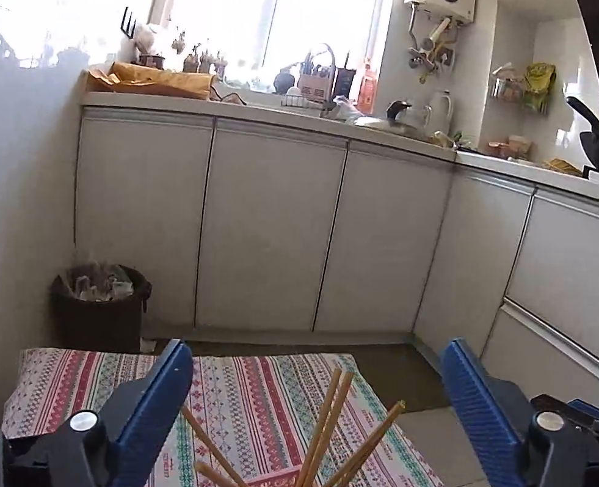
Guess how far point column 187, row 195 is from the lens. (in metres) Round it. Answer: 1.03 meters
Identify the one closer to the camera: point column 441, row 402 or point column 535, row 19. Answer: Point column 441, row 402
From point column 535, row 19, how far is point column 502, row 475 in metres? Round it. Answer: 1.97 meters
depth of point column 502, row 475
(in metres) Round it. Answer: 0.07 meters
